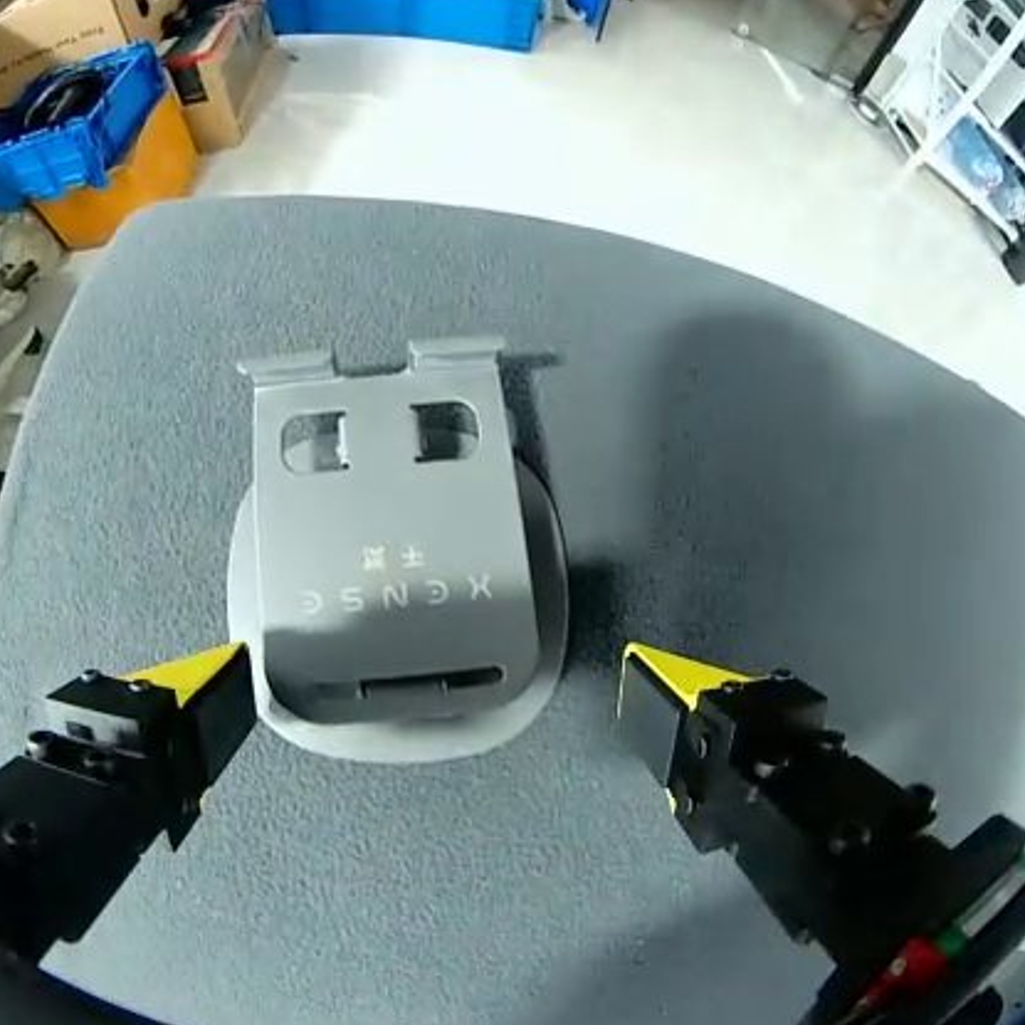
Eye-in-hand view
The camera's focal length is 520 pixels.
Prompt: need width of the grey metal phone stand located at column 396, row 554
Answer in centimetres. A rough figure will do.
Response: 8

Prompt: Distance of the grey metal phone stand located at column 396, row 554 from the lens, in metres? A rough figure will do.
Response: 0.11

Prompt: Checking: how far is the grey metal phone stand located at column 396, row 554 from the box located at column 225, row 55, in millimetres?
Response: 1409

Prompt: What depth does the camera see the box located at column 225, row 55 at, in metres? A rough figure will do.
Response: 0.91

